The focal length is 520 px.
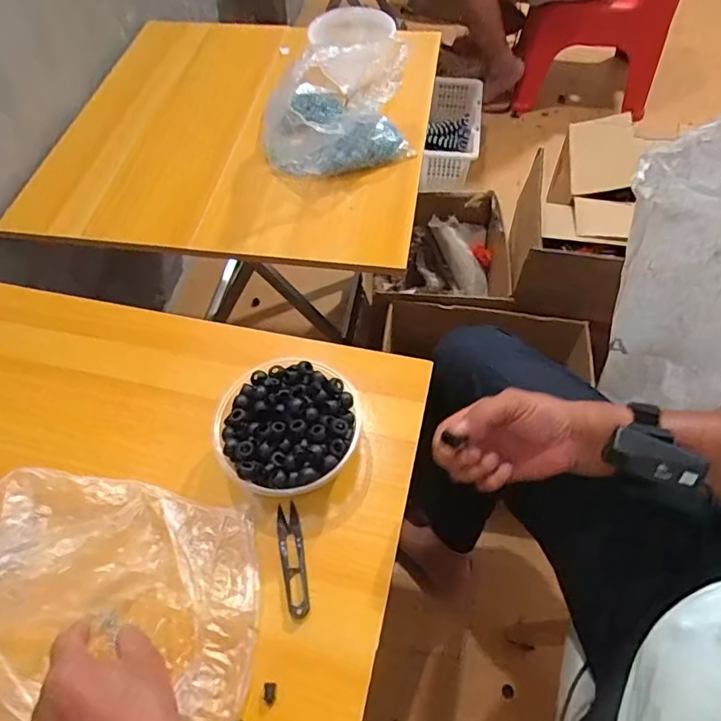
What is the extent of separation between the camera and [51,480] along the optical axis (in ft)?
1.666

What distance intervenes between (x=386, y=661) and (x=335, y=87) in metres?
0.938

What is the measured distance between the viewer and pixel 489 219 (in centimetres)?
112.0

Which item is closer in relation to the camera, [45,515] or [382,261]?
[45,515]

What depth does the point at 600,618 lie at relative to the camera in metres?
0.522

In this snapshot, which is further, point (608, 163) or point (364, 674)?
point (608, 163)

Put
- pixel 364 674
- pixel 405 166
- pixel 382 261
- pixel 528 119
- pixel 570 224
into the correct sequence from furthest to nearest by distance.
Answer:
pixel 528 119 → pixel 570 224 → pixel 405 166 → pixel 382 261 → pixel 364 674

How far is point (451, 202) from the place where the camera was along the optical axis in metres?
1.104

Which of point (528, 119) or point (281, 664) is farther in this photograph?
point (528, 119)

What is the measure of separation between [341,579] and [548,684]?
58.8 centimetres

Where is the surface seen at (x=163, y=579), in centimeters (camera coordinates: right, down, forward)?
(-18.2, 20.3, 47.8)

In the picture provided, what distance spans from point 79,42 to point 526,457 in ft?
3.178

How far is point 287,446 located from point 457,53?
1.885m

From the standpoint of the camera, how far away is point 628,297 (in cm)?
69.0

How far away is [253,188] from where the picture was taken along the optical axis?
747 mm

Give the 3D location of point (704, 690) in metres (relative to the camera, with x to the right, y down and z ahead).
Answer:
(0.193, 0.185, 0.290)

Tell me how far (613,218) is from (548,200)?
0.139 m

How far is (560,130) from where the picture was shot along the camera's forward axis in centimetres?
165.0

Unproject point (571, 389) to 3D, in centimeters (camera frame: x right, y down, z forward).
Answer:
(22.7, 3.1, 55.6)

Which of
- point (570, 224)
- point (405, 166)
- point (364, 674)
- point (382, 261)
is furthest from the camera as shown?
point (570, 224)

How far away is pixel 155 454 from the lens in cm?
55.3

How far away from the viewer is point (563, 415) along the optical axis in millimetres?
444

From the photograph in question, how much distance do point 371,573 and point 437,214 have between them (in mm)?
832
